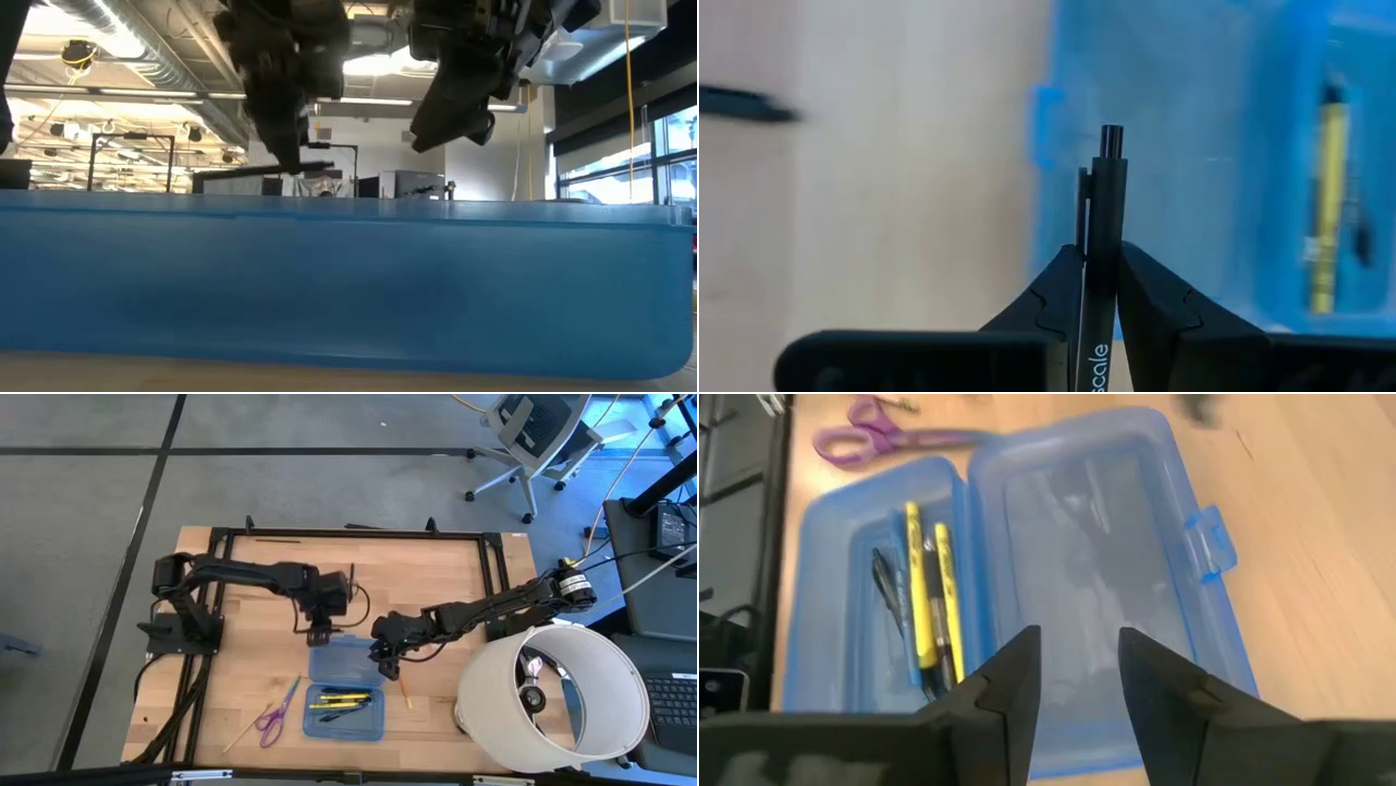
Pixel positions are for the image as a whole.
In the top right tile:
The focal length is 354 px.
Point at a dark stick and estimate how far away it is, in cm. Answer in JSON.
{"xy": [743, 104], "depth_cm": 16.2}
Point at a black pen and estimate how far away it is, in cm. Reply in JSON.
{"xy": [1101, 251], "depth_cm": 9.2}
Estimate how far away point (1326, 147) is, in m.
0.230
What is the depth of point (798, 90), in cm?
16.7
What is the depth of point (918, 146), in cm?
18.1
